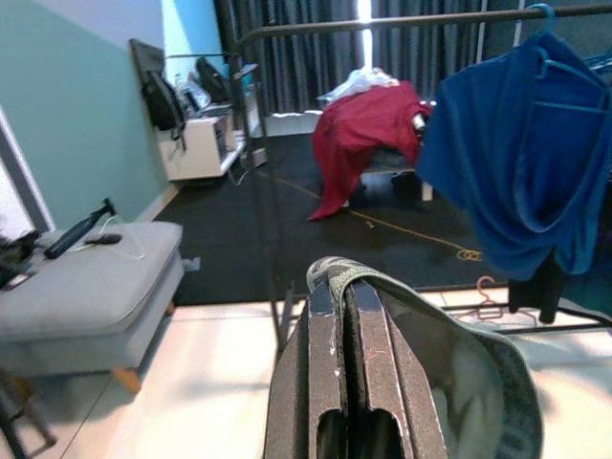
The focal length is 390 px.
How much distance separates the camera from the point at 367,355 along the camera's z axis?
0.07 meters

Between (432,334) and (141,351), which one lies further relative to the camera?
(141,351)

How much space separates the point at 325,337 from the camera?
2.86 inches

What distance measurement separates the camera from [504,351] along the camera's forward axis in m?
0.11

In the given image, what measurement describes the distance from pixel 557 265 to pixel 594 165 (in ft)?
0.88

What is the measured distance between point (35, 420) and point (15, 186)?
0.76 m

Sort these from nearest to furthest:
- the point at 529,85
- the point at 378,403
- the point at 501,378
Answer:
the point at 378,403 < the point at 501,378 < the point at 529,85

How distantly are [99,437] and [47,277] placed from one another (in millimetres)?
439

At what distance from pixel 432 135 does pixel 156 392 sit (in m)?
1.02

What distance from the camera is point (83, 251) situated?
3.816 feet

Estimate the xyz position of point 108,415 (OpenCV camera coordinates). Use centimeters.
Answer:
(-54.9, 50.8, 105.8)

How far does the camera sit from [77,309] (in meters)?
0.93

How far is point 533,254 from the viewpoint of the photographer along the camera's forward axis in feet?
2.94

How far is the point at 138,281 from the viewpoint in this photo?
3.378 feet

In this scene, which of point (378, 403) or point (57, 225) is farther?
point (57, 225)

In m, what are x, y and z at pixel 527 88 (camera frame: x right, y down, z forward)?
(0.423, -0.273, 0.768)

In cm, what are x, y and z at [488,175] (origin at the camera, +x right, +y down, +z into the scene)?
(39.1, -11.6, 86.7)

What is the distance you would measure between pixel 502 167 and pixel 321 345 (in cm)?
86.5

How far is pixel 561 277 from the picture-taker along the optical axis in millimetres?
943

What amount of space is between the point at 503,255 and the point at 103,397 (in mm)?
1140

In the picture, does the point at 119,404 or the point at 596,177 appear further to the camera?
the point at 119,404

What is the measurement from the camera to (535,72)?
2.480ft

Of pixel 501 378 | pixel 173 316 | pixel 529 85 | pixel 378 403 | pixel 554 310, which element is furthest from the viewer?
pixel 173 316
